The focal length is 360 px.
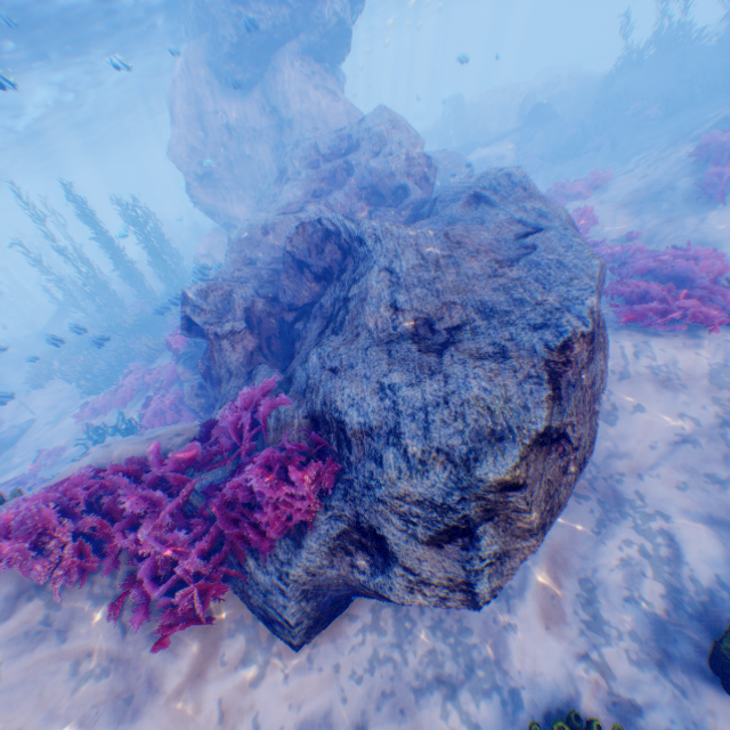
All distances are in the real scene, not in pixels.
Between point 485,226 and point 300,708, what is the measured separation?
7.16 m

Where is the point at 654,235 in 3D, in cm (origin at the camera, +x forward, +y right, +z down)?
(1073, 850, -381)

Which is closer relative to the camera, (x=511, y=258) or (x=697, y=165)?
(x=511, y=258)

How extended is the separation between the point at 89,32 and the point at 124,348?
48.0ft

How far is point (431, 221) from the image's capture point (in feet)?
27.1

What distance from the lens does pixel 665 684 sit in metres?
3.59

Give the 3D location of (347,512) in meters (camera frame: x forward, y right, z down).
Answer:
(3.87, -0.19, 1.57)

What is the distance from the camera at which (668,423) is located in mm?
5727

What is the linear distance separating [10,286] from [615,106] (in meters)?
48.7

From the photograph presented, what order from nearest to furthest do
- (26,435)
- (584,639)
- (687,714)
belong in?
1. (687,714)
2. (584,639)
3. (26,435)

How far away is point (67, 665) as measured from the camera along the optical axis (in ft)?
12.0

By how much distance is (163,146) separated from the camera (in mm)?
60875

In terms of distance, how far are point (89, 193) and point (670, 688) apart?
10541cm

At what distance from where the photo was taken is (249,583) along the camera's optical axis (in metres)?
4.13

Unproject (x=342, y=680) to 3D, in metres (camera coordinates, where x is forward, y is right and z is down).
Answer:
(3.84, -0.23, 3.32)

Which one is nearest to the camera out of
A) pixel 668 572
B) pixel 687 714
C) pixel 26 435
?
pixel 687 714

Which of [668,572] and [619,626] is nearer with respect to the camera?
[619,626]

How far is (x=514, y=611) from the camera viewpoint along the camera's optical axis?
431cm

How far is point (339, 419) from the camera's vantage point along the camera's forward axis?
13.9 ft

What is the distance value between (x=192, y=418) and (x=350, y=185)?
27.9ft

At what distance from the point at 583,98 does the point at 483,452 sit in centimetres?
2957

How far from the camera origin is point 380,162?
11.1 m

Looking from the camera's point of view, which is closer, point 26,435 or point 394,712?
point 394,712
